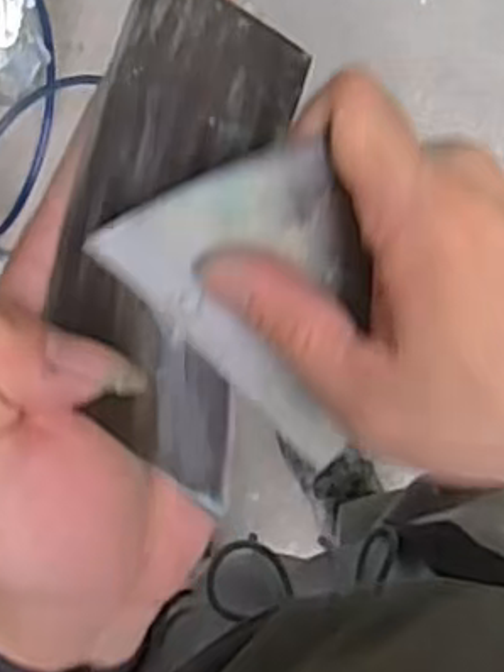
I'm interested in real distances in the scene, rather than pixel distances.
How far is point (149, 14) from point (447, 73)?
1.162 metres

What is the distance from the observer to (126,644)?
11.70 inches

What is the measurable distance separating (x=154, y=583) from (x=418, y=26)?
3.968ft

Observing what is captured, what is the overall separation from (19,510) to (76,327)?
5.0 centimetres

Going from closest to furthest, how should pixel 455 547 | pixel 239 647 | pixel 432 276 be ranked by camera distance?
1. pixel 432 276
2. pixel 239 647
3. pixel 455 547

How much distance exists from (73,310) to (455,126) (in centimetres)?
117.9

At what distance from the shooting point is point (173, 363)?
0.963 feet

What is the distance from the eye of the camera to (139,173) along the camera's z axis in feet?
0.926

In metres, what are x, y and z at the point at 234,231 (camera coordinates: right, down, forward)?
(-0.005, -0.030, 0.288)

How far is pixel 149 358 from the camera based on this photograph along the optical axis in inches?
11.32

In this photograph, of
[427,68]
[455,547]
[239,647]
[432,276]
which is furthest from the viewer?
[427,68]

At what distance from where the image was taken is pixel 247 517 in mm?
1361

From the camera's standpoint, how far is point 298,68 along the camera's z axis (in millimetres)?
317

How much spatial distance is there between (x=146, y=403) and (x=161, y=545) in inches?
1.46

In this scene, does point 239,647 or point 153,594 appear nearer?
point 153,594

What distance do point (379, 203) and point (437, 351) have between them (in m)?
0.041

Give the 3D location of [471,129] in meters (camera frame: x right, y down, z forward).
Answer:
(0.298, -0.280, 1.363)

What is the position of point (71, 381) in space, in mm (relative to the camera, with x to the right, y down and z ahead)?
(-43, 10, 246)

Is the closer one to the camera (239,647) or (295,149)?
(295,149)

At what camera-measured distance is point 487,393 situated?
27.7cm

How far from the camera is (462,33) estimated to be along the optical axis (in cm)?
134.3

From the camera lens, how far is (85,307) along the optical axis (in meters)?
0.271

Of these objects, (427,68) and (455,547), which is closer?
(455,547)
